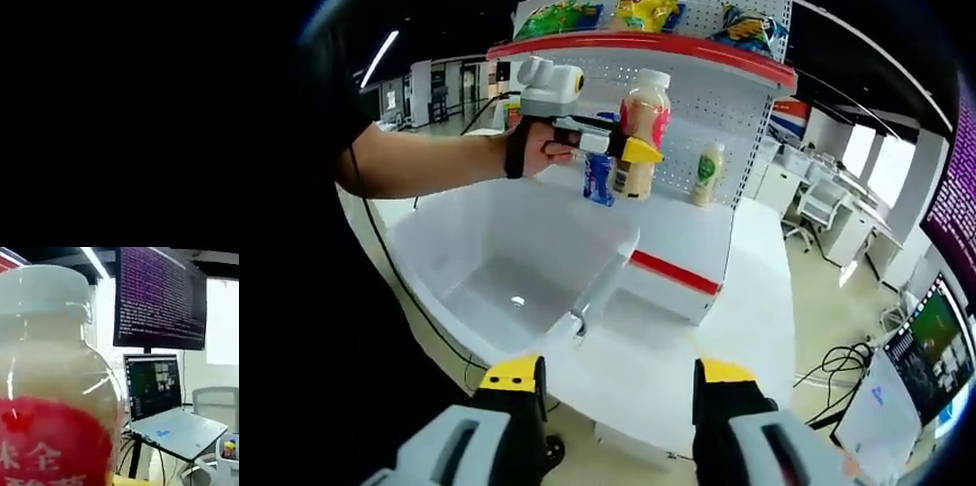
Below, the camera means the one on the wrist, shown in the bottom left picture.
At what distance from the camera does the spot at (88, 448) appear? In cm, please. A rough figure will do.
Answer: About 6 cm from the camera.
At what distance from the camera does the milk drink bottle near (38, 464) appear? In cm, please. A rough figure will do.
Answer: About 5 cm from the camera.
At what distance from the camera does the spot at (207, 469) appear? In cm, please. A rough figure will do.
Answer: About 95 cm from the camera.
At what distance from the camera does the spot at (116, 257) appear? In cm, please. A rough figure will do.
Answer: About 54 cm from the camera.
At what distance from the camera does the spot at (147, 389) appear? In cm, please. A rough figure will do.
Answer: About 79 cm from the camera.
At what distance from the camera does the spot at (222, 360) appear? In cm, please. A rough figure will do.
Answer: About 424 cm from the camera.
